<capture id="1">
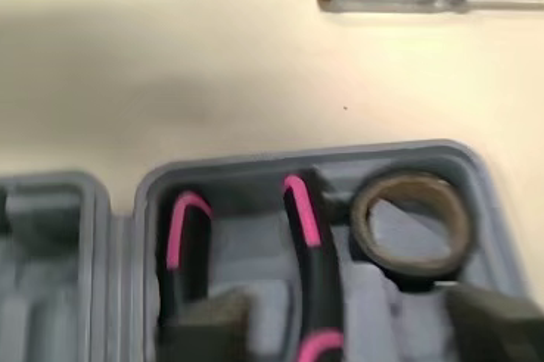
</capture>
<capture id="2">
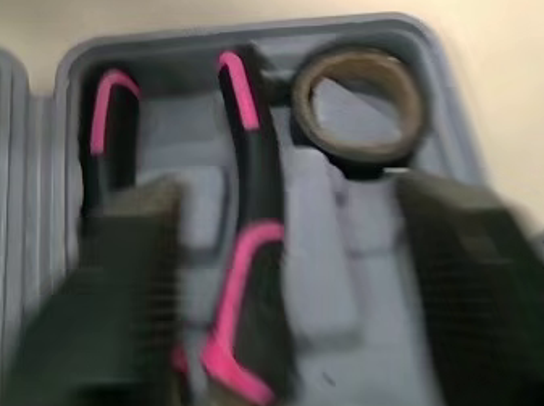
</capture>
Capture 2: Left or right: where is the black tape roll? right
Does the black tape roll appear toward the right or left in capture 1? right
